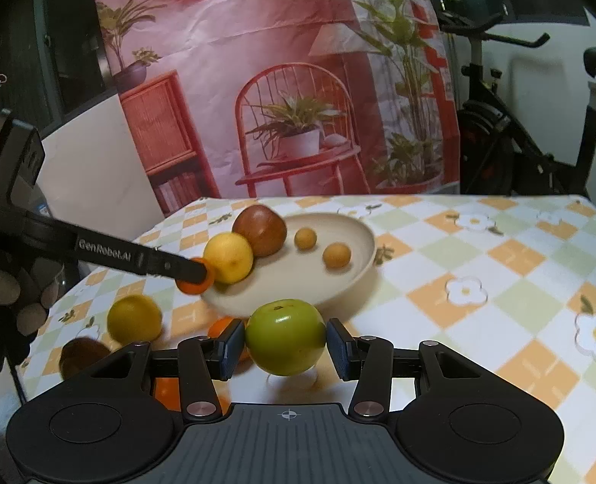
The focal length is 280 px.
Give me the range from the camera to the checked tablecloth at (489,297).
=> 7.9 inches
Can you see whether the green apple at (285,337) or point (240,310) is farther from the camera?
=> point (240,310)
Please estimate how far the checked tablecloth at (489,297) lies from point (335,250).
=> 6.1 inches
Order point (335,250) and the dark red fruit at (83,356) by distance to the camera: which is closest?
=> the dark red fruit at (83,356)
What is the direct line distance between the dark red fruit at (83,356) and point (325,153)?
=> 36.4 inches
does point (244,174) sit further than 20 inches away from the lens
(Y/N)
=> Y
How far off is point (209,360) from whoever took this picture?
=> 3.6 inches
